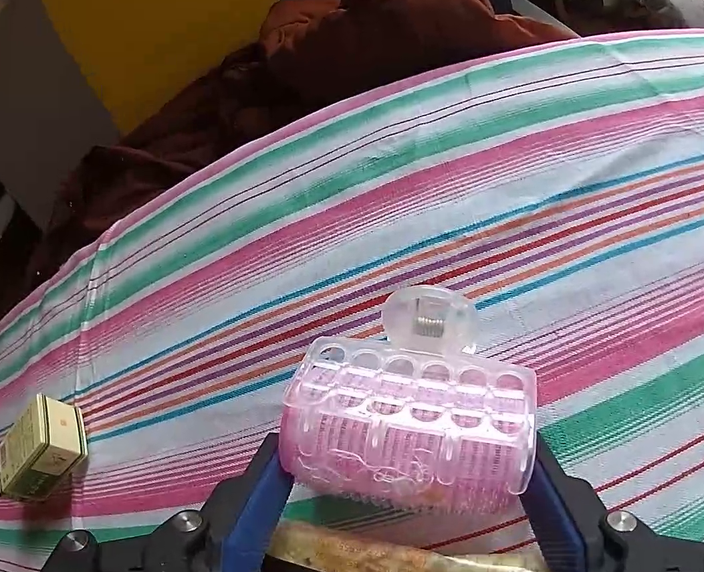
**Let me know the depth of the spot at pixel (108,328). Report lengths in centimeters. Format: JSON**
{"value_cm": 21.1}

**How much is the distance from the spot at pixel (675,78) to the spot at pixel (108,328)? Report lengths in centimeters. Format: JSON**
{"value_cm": 35.5}

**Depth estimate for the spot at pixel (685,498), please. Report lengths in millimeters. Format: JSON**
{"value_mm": 80}

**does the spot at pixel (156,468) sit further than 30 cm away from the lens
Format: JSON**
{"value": false}

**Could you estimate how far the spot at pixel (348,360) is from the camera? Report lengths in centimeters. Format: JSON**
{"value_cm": 11.2}

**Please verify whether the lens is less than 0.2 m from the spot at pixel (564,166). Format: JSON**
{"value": true}

